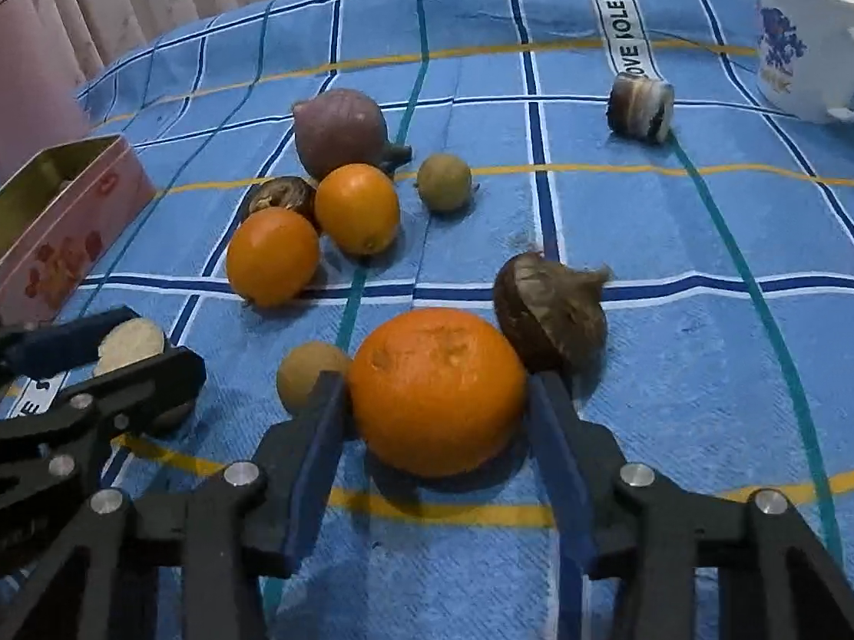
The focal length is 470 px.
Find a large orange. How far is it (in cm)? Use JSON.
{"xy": [437, 392], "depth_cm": 10.5}
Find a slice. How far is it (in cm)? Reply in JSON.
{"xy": [125, 342], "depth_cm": 14.0}
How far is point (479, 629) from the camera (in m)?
0.09
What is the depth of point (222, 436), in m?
0.14
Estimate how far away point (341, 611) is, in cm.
9.6
